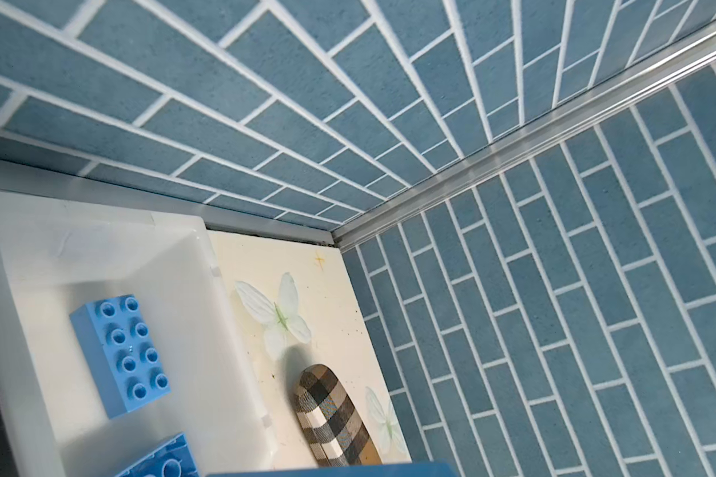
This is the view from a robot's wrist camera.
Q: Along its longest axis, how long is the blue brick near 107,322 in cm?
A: 6.2
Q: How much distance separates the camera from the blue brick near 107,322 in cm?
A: 22.5
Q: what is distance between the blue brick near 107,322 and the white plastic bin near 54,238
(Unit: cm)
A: 6.6
